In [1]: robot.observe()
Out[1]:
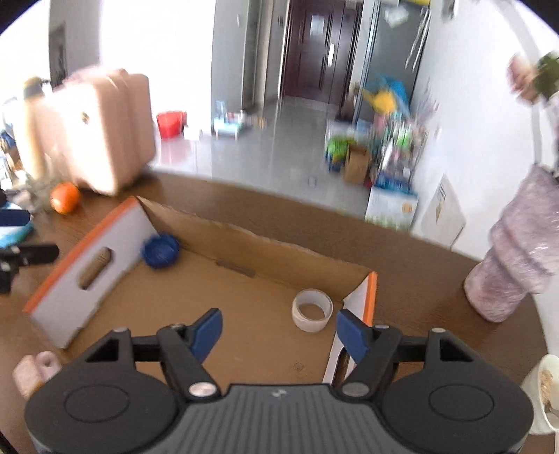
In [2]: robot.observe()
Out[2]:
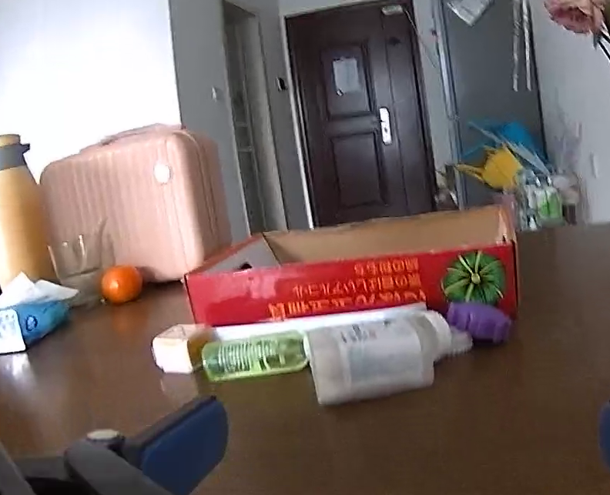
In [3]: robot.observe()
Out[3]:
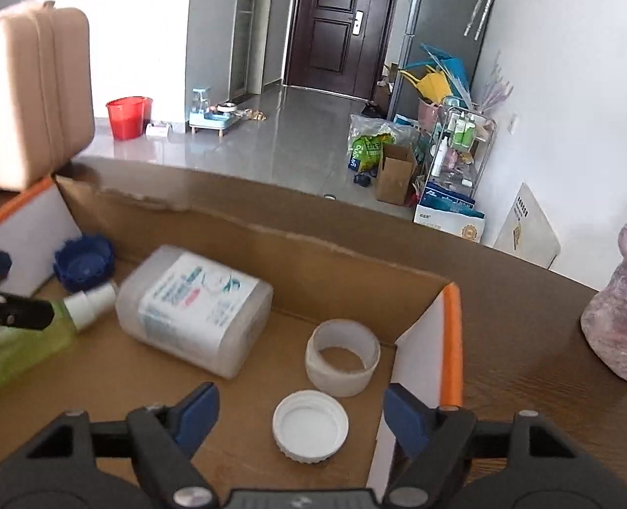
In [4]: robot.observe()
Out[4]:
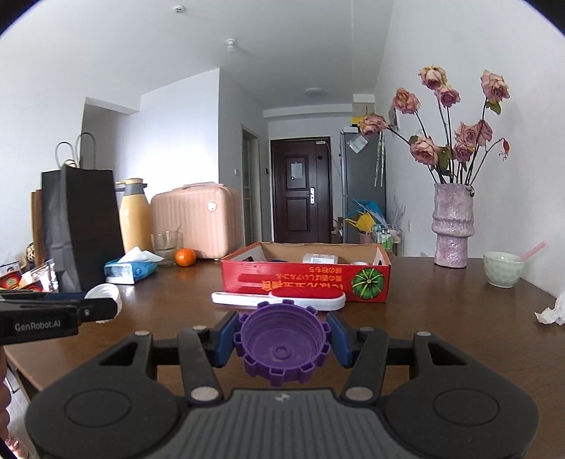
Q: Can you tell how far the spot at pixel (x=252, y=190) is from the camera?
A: 432.1 centimeters
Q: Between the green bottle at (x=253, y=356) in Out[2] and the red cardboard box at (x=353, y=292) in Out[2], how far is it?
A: 11.7 centimeters
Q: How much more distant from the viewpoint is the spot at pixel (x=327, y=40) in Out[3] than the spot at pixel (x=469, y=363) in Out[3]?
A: 358.4 centimeters
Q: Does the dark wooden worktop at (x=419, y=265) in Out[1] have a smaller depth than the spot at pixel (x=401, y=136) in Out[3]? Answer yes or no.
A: yes
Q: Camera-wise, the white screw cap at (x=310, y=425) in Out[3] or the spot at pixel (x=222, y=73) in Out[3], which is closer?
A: the white screw cap at (x=310, y=425) in Out[3]
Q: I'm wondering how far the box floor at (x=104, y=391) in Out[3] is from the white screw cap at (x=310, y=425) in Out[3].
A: 12.5 centimeters
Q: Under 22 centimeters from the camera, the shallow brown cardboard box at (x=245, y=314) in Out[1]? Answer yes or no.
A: no
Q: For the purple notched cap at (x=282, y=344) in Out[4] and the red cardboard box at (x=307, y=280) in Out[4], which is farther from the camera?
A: the red cardboard box
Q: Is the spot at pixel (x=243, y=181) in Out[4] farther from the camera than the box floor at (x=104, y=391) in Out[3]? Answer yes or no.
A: yes
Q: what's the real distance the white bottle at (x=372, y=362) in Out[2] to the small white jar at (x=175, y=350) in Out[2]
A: 20.6 centimeters
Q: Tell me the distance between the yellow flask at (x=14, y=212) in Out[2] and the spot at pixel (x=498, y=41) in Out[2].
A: 283.4 centimeters
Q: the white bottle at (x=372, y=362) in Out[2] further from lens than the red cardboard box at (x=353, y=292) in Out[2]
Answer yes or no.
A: no
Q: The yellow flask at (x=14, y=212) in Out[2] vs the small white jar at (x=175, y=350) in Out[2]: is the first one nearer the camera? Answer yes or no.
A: no
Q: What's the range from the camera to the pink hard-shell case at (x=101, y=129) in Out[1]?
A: 31.9 centimeters
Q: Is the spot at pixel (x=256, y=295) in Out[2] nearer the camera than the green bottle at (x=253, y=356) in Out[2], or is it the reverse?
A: the green bottle at (x=253, y=356) in Out[2]
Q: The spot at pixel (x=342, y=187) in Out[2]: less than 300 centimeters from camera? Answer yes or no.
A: no
